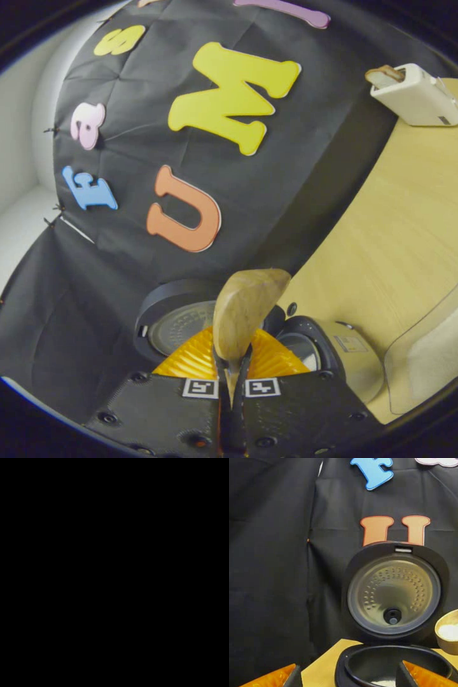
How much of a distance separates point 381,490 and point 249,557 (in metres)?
0.728

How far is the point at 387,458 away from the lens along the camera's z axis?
87.8 centimetres

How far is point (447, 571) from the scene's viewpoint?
342mm

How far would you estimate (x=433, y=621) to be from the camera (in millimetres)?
384

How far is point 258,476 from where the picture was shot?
2.551 ft

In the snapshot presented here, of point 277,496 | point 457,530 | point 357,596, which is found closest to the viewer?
point 357,596

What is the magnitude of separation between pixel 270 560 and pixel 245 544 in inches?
5.89

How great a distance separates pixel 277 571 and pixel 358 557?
633 millimetres

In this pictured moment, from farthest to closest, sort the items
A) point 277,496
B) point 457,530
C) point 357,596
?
point 277,496, point 457,530, point 357,596

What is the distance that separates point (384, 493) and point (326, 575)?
1.794 ft

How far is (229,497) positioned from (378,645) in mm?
846

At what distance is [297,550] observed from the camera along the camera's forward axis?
976mm

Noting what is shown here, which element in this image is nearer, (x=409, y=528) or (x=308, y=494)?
(x=409, y=528)

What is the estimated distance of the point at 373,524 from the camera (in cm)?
89.6

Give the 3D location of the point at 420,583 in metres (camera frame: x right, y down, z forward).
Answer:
(0.153, 0.025, 0.371)

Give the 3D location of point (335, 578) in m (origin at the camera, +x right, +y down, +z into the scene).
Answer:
(-0.037, 0.031, 0.924)

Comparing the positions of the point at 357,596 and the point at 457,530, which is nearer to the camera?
the point at 357,596

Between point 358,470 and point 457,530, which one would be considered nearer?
point 457,530

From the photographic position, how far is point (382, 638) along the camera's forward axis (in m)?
0.395

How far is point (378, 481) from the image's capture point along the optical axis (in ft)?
2.984

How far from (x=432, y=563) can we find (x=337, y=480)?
3.005ft

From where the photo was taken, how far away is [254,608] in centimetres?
81.2

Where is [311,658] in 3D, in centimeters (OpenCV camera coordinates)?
(-18.6, 54.9, 100.4)
